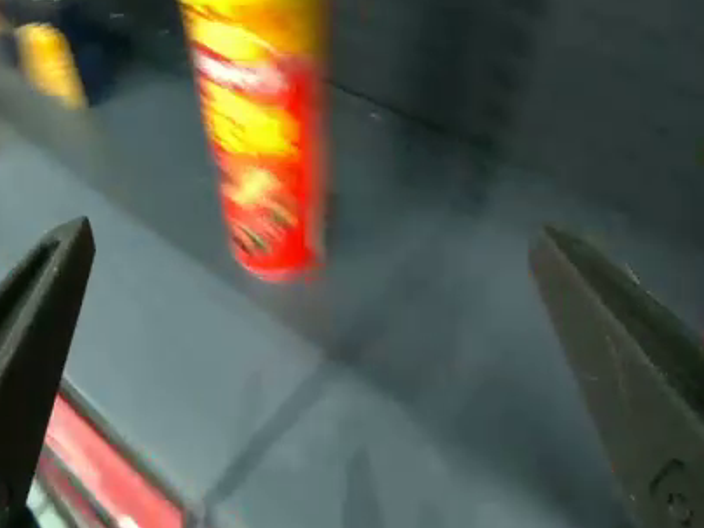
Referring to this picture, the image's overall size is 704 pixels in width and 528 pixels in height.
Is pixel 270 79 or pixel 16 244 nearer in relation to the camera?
pixel 270 79

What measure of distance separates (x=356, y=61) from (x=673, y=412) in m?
0.412

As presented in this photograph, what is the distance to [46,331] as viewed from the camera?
8.9 cm

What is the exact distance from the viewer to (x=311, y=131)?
0.319 meters

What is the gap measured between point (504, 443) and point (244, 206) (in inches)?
8.02

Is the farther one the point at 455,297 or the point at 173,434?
the point at 455,297

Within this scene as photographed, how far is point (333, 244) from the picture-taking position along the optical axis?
1.411 feet

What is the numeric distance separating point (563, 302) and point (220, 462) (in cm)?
25.2

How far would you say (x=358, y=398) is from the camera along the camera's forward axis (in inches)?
13.67

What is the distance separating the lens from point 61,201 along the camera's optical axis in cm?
46.8

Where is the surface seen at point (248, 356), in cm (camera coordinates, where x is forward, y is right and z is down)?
(36.4, -6.7, 5.9)

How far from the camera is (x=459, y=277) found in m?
0.414

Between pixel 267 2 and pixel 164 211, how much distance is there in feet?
0.808

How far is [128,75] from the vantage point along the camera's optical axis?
558 millimetres

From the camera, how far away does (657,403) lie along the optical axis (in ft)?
0.289

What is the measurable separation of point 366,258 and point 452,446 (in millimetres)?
148

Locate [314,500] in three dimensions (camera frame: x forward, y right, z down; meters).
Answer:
(0.304, -0.020, 0.126)

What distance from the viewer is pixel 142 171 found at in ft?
1.605

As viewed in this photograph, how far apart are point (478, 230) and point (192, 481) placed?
0.266 meters

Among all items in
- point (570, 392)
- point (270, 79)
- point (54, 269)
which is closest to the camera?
point (54, 269)

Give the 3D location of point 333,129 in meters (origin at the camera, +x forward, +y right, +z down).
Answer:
(0.481, -0.016, -0.113)

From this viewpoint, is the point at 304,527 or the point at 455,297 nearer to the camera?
the point at 304,527

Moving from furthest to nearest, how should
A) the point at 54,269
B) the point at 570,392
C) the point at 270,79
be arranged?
the point at 570,392 → the point at 270,79 → the point at 54,269
